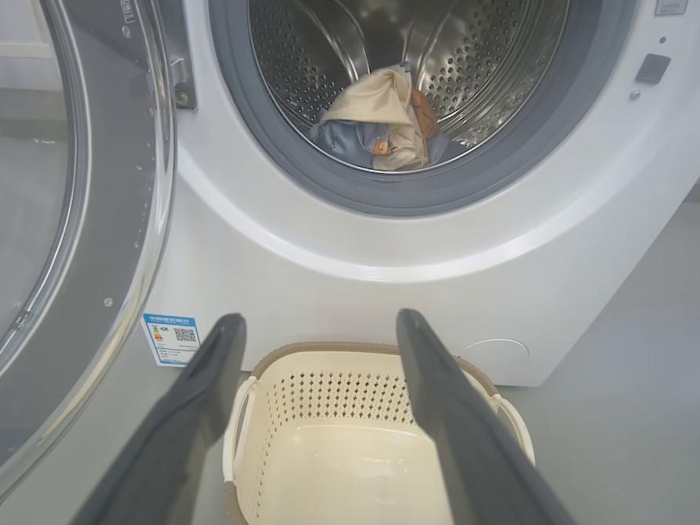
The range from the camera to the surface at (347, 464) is 48.3 centimeters.
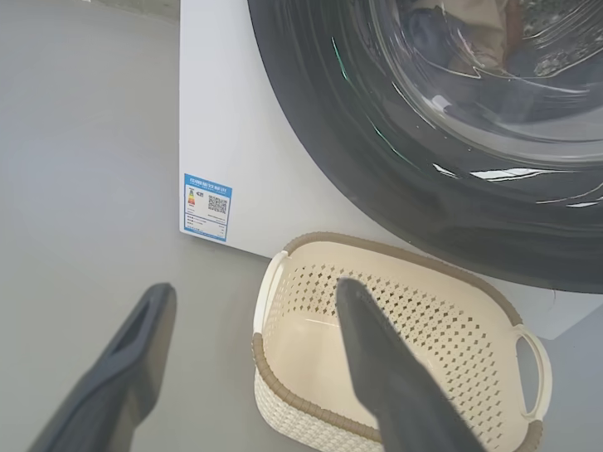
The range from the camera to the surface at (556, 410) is 54.6 centimeters.
